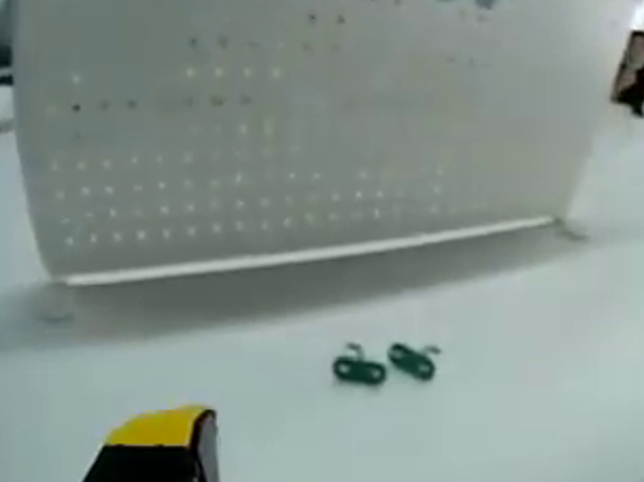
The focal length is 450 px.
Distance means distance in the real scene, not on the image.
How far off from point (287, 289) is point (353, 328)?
0.267ft

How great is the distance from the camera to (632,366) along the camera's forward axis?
37.3 centimetres

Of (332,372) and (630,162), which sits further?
(630,162)

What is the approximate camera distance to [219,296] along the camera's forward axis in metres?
0.442

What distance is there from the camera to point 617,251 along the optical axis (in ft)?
1.871

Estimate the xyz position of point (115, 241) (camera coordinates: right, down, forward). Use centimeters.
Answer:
(-20.8, 0.4, 41.7)

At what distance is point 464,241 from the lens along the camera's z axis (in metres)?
0.565

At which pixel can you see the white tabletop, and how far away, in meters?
[477,466], 0.296 meters

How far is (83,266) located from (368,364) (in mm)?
298

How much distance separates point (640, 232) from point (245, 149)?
0.650 m

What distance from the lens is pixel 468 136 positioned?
1.599 feet

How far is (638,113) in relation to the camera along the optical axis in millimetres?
1574

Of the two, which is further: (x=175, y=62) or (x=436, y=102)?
(x=436, y=102)

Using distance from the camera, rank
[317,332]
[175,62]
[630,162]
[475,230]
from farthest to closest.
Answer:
[630,162] → [475,230] → [317,332] → [175,62]

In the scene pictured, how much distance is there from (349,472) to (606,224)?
1.991ft

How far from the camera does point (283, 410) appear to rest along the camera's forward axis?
337mm

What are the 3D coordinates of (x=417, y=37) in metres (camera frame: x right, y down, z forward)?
(0.084, -0.197, 0.398)

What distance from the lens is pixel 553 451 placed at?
300 millimetres
